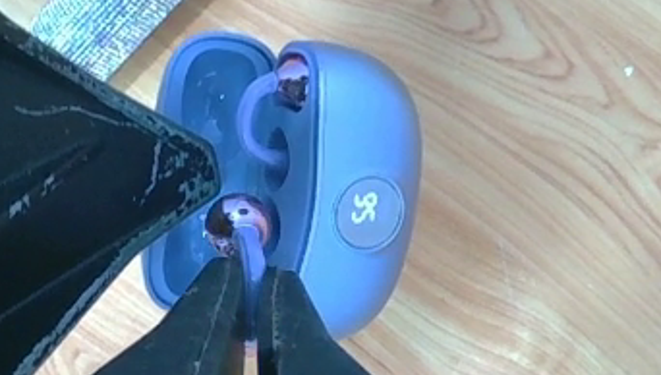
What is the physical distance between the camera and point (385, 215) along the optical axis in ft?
0.548

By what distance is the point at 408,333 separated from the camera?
0.317m

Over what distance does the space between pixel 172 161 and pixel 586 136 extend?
18.8 cm

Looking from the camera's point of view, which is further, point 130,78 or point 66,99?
point 130,78

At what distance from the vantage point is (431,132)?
319 mm

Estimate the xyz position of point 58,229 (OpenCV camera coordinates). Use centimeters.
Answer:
(-4.7, 0.7, 14.1)

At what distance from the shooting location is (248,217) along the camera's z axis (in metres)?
0.156

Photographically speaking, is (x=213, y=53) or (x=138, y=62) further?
(x=138, y=62)

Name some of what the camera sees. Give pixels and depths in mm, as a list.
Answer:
- tiny earbud (232, 229): 160 mm

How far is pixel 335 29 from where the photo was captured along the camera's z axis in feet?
1.088

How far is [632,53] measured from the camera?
30.2 cm

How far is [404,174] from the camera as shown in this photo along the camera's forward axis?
168mm

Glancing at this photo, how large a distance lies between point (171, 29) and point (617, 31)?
178mm

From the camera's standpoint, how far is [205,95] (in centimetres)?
17.5

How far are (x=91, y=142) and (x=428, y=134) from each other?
7.55 inches

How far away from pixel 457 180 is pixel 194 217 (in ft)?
0.529

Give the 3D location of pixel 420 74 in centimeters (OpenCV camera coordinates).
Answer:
(3.4, -4.4, 32.2)

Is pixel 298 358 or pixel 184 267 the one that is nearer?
pixel 298 358
